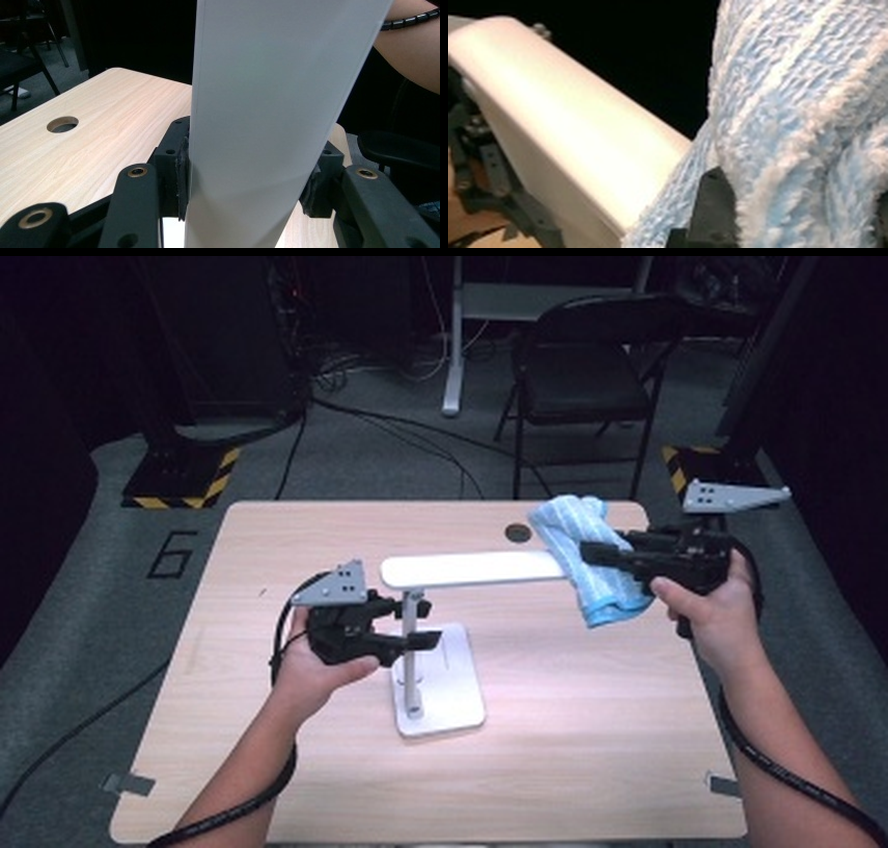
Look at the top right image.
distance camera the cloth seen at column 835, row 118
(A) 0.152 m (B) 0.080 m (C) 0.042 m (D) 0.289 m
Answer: (B)
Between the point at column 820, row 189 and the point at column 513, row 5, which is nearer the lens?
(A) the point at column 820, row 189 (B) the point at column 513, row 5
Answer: (A)
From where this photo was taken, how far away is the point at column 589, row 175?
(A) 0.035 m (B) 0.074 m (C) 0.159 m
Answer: (C)
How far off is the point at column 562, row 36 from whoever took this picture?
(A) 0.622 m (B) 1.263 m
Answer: (B)
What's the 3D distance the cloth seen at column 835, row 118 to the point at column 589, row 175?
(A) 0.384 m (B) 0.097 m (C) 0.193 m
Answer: (B)
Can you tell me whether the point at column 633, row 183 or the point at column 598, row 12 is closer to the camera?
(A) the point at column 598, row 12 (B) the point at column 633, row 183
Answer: (B)
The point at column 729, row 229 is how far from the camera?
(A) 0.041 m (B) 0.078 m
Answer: (B)
